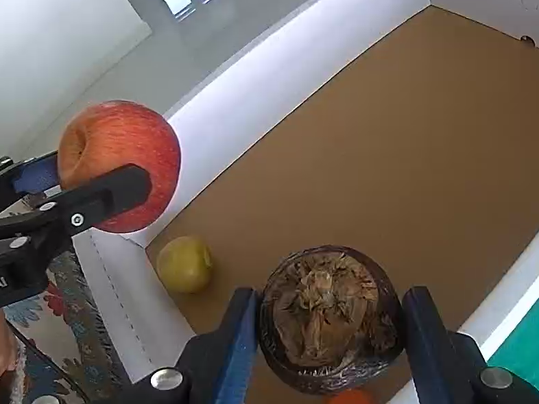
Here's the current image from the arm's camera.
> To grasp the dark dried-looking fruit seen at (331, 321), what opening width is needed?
Approx. 4 cm.
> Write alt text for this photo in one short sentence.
A gripper holds a dark, dried-looking round object over a cardboard box while another gripper holds a red apple.
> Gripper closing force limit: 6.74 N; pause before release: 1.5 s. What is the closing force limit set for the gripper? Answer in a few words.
6.74 N
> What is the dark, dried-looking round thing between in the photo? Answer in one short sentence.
It is between the two black and blue jaws of the gripper at the bottom of the photo.
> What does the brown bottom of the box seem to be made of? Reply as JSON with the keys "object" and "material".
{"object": "brown bottom of the box", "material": "cardboard"}
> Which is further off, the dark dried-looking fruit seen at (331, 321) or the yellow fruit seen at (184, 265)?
The yellow fruit.
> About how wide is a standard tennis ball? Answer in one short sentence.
A standard tennis ball is about 6.7 centimetres across.
